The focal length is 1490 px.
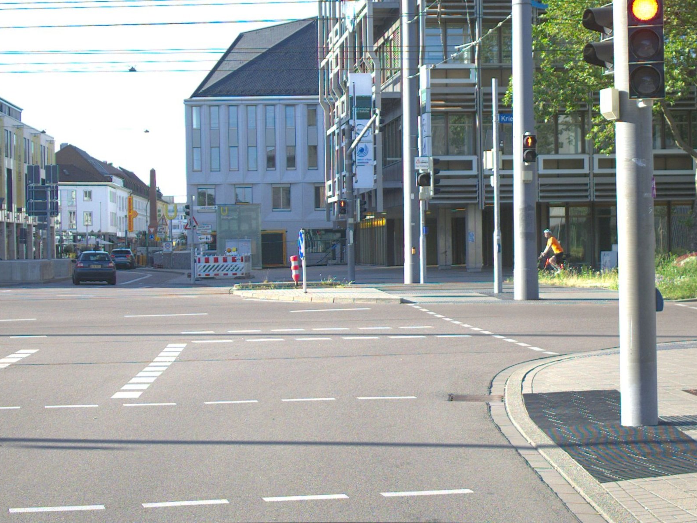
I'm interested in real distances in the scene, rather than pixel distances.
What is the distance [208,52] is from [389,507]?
87.3ft

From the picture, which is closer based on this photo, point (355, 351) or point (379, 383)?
point (379, 383)

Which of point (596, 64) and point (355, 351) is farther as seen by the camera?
point (596, 64)

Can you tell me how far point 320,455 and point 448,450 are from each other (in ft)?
3.06

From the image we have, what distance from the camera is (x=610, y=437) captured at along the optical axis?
10935mm

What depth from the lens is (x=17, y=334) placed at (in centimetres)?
2237

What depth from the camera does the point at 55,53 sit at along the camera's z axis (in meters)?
33.6

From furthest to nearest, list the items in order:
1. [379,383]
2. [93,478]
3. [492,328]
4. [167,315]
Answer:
[167,315]
[492,328]
[379,383]
[93,478]

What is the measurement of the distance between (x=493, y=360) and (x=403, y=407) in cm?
480

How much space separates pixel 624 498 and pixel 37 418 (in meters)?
5.40

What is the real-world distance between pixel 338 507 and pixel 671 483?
208 cm

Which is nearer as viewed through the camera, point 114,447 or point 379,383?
point 114,447

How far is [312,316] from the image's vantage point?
83.9 ft

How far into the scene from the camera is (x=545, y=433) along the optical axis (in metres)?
11.4

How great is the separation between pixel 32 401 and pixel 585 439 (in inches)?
203

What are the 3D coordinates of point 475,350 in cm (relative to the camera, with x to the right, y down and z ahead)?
(162, 113, 1905)

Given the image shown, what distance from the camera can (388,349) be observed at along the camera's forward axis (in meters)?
19.3

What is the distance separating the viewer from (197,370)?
53.9ft

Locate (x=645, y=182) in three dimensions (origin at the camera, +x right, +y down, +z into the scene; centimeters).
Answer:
(1343, -353, 6753)

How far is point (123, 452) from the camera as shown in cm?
1033

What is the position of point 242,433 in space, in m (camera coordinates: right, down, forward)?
(-0.81, 1.30, 11.35)

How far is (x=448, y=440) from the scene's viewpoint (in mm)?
10997

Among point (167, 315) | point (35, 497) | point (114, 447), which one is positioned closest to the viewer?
point (35, 497)
